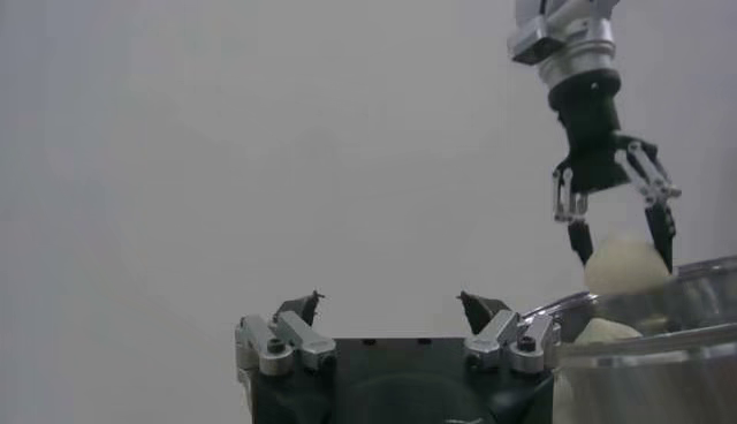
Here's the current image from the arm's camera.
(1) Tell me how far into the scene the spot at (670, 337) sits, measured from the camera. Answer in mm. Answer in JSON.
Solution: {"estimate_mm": 240}
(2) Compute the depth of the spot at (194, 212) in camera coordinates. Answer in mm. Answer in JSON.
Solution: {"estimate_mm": 598}
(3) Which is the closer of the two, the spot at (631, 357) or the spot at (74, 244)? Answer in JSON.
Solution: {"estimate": "spot at (631, 357)"}
